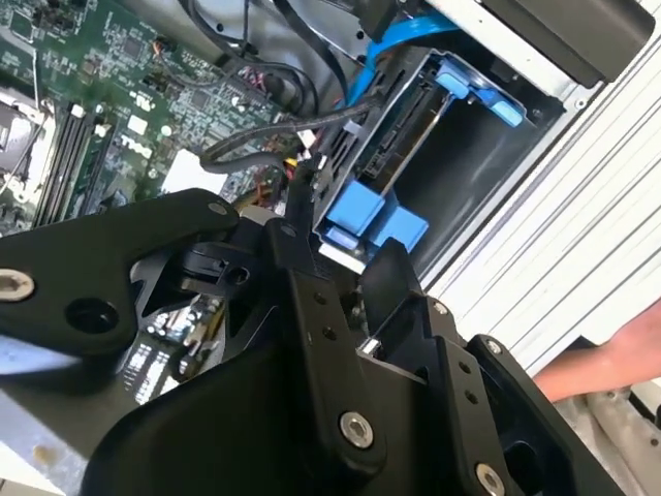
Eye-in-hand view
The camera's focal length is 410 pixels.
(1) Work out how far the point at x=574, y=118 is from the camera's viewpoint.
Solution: The point at x=574, y=118 sits about 188 mm away.
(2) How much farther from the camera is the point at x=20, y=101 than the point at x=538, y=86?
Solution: My estimate is 140 mm.
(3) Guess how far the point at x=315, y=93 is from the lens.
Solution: Looks like 334 mm.
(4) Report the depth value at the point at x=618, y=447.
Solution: That's 678 mm.
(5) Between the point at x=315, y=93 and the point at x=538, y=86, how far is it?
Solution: 192 mm or so.
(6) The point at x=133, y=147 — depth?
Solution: Depth: 345 mm.
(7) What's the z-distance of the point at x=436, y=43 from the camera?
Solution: 195 mm from the camera.
